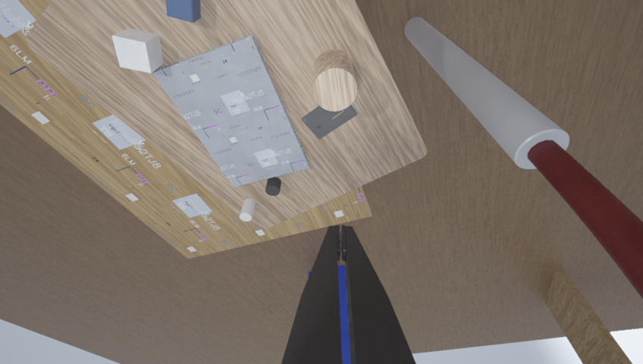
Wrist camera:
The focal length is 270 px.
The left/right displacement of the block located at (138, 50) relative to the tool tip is 26.3 cm to the left.
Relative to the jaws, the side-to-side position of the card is 0.5 cm to the left.
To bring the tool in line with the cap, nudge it left.
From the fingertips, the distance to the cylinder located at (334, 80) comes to 26.4 cm.
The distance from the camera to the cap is 55.7 cm.
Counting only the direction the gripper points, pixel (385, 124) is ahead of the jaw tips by 35.2 cm.
